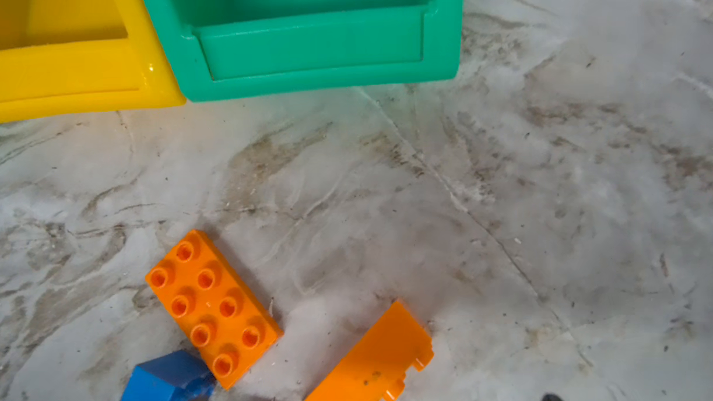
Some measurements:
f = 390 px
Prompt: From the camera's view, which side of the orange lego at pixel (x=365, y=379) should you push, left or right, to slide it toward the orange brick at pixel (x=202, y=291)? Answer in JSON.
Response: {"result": "right"}

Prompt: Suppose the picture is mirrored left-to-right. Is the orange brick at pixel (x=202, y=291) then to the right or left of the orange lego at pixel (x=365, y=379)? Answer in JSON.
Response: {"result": "right"}

